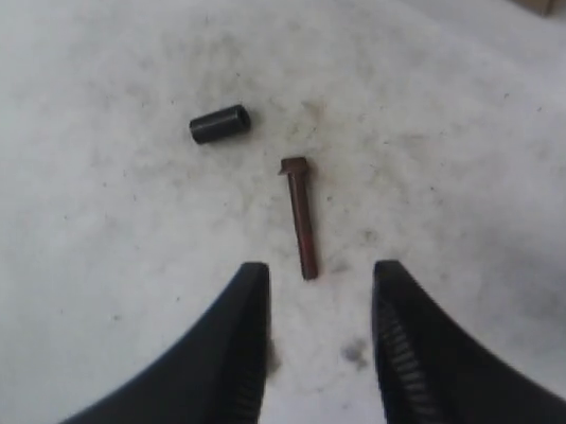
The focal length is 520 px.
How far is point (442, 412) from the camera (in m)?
0.066
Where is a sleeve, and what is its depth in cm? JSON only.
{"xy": [220, 124], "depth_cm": 31.9}
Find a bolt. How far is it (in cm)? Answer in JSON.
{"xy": [301, 215], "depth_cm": 30.5}
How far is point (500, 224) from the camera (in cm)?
28.3
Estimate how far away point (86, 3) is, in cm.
37.4
